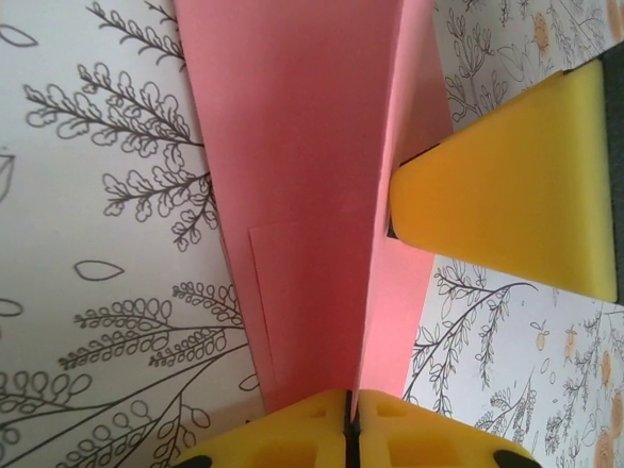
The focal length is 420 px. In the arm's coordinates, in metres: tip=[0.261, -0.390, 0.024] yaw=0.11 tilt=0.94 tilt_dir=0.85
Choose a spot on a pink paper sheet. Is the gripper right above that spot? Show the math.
Pink paper sheet: pixel (296, 79)
Spot straight below the gripper: (326, 401)
Offset right in the image ≈ -0.014 m
Offset up in the image ≈ 0.074 m
Image right, in the arm's axes = (cos(yaw), sin(yaw)) = (cos(0.11), sin(0.11)) = (0.994, 0.110)
Image up, in the arm's axes = (-sin(yaw), cos(yaw)) = (-0.110, 0.994)
Move = offset right * image right + offset up * image up = -0.014 * (0.994, 0.110) + 0.074 * (-0.110, 0.994) = (-0.022, 0.072) m
Goal = tip + move = (0.261, -0.390) + (-0.022, 0.072) = (0.239, -0.318) m
Length of the move = sqrt((-0.022)^2 + 0.072^2) = 0.075 m
Lined up (within 0.02 m)? 0.075 >= 0.02, so no
